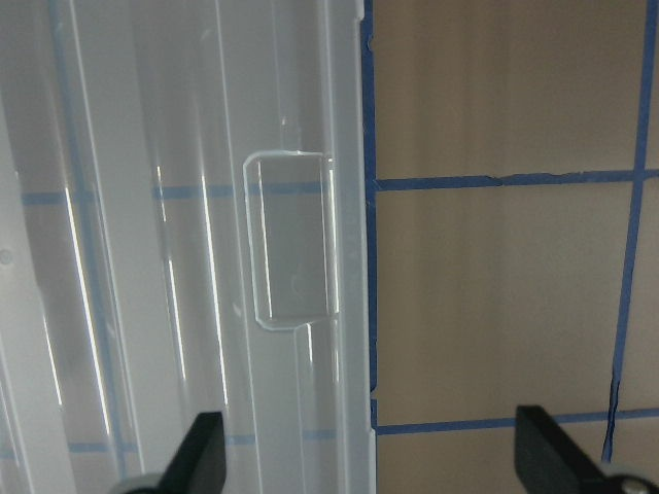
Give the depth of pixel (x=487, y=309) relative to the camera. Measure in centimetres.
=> 44.6
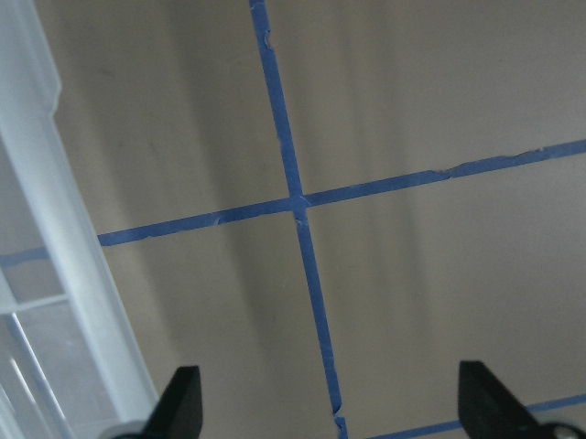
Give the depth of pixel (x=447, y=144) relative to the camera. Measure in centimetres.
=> 31.3
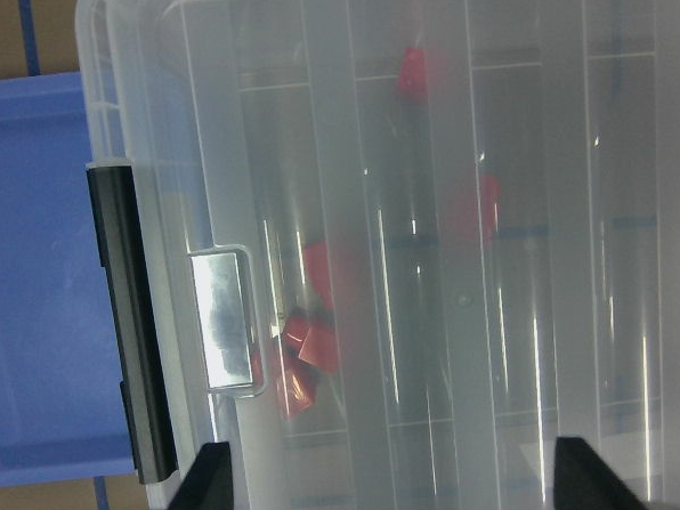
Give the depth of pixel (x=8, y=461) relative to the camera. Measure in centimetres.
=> 46.5
